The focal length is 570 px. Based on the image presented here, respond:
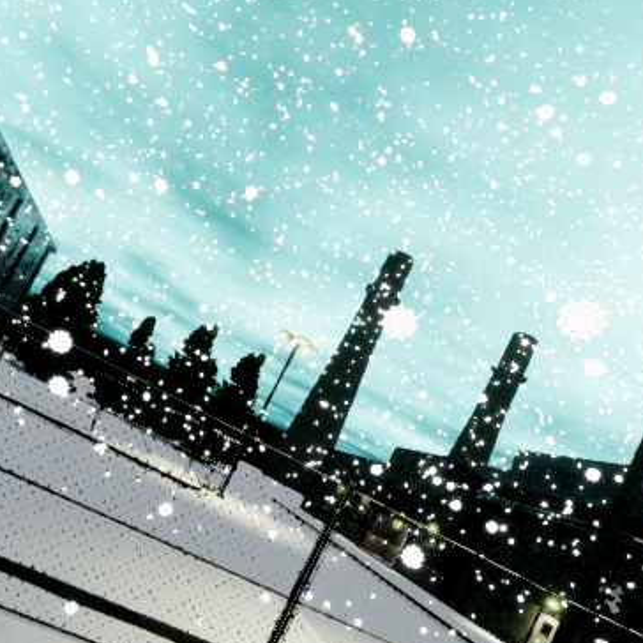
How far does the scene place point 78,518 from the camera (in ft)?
34.1

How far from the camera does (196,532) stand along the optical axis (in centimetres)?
1678

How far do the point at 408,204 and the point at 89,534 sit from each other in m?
10.6

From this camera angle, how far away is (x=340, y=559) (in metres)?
30.7

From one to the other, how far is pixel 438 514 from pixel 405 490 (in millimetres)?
6284

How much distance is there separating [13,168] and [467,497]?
45292mm

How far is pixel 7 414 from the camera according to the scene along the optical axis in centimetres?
2150

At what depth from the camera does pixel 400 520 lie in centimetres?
4394

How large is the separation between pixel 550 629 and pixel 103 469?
2349 cm

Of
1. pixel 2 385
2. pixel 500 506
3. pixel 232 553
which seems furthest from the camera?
pixel 500 506

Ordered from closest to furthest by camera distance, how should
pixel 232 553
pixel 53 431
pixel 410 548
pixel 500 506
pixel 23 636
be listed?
1. pixel 410 548
2. pixel 23 636
3. pixel 232 553
4. pixel 53 431
5. pixel 500 506

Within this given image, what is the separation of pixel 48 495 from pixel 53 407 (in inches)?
973

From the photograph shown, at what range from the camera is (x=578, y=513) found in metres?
30.4

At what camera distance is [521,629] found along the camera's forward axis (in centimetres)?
2876

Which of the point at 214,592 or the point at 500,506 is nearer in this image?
the point at 214,592

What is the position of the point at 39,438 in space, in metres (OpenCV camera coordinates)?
(-10.34, 4.34, 19.42)

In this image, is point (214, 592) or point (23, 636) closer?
point (23, 636)

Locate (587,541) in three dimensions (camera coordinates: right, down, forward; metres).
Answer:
(12.97, 10.99, 27.53)

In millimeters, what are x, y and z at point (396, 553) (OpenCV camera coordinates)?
(6193, 19594, 45276)

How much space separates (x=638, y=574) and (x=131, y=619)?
26204 millimetres

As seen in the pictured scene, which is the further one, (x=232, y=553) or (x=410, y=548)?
(x=232, y=553)

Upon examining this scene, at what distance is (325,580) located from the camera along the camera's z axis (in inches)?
803

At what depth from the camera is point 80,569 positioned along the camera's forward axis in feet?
25.1
